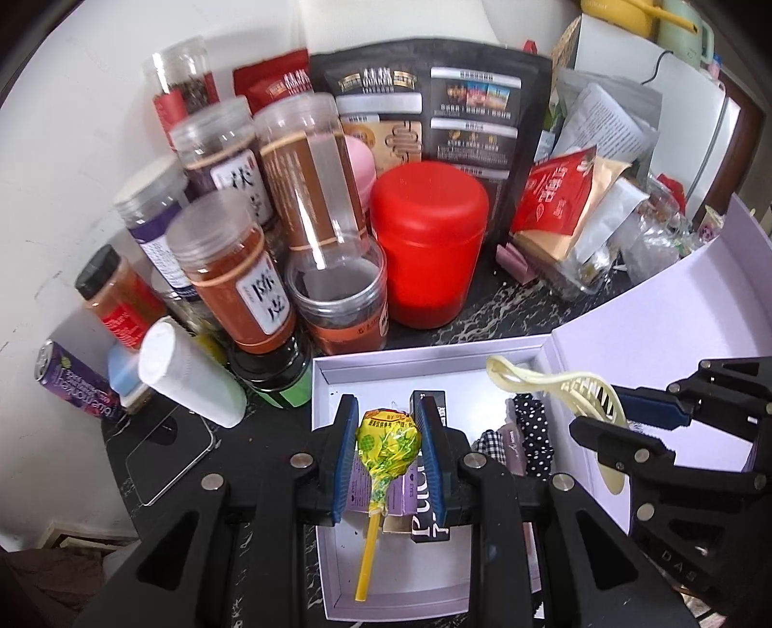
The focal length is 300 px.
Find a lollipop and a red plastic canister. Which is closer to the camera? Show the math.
Lollipop: at (387, 435), depth ≈ 10.2 cm
Red plastic canister: at (427, 208), depth ≈ 20.4 cm
Depths: 10.2 < 20.4
Closer: lollipop
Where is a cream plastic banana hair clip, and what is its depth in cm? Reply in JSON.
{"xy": [588, 395], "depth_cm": 11.5}
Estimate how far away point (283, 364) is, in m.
0.230
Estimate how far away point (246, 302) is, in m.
0.176
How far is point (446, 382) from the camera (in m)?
0.286
